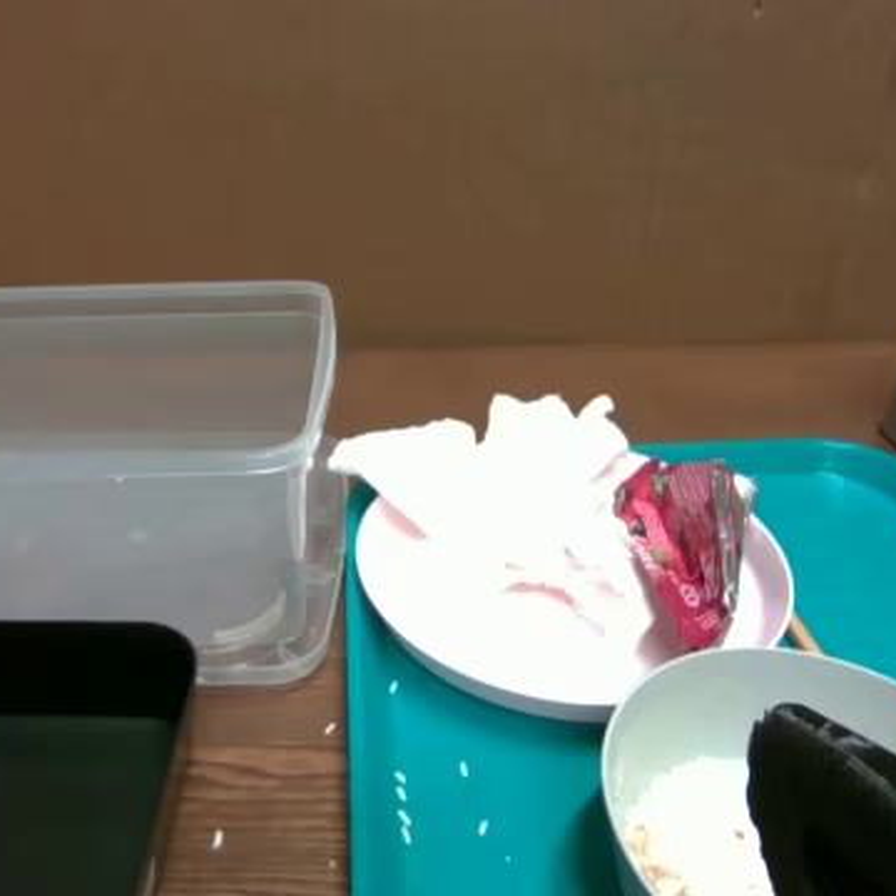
1. Gripper yanks the red snack wrapper sideways, camera view: which way does it go, right or left?
Left.
2. To line up the gripper with the red snack wrapper, which way, left or right, should the gripper be moved in the camera's view?
Right.
